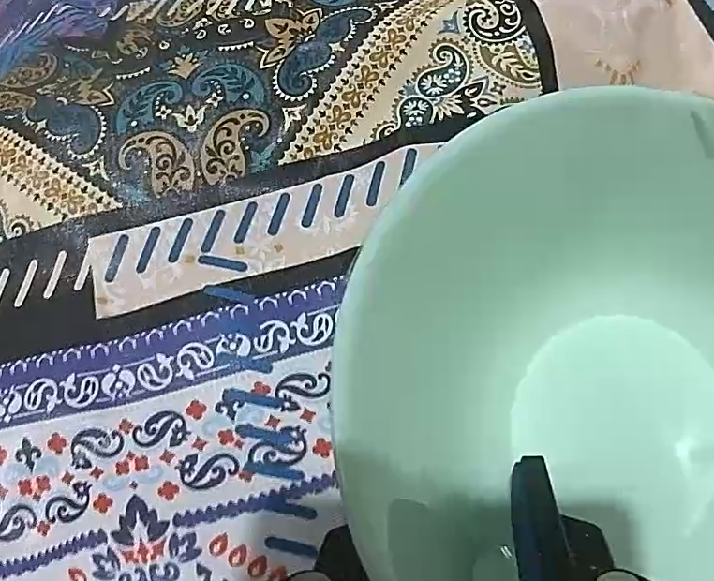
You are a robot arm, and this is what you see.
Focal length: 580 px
Question: What's the range from the camera to the patchwork cloth at pixel column 111, row 177 (millimetres)? Leave out the unit.
Answer: 161

Question: Please tell me whether the surface at column 617, row 42 or the mint-green bowl at pixel column 615, row 308 is farther from the camera.
Answer: surface at column 617, row 42

Question: which of the surface at column 156, row 97 and the surface at column 635, row 246 does the camera see from farther away
Answer: surface at column 156, row 97

Question: Say the depth of the surface at column 587, row 74. In millimetres, please. Leave out the unit.
Answer: 180

